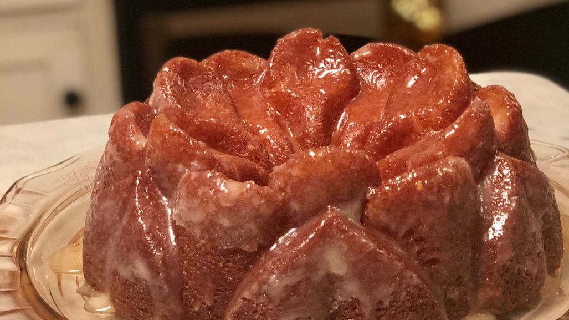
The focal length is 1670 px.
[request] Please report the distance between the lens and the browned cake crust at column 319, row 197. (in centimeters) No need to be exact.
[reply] ~88 centimeters
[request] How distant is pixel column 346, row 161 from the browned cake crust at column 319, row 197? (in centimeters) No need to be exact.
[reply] ~2 centimeters
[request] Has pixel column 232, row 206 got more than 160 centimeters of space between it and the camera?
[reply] no
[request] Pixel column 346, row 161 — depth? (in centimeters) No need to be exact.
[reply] ~88 centimeters
